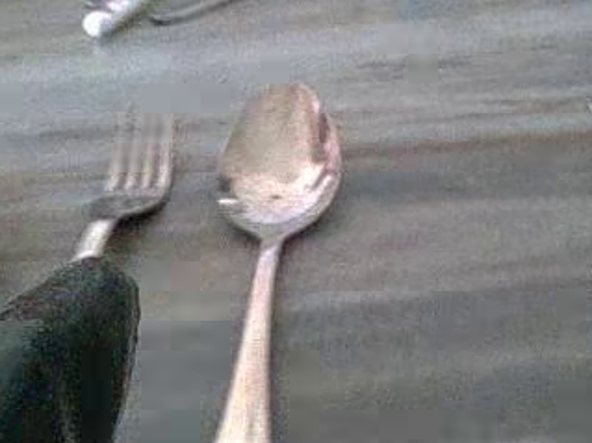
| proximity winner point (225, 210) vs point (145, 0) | point (225, 210) |
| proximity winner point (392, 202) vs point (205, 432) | point (205, 432) |
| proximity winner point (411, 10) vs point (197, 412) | point (197, 412) |
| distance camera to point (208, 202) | 224mm |
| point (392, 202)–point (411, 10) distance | 167mm |
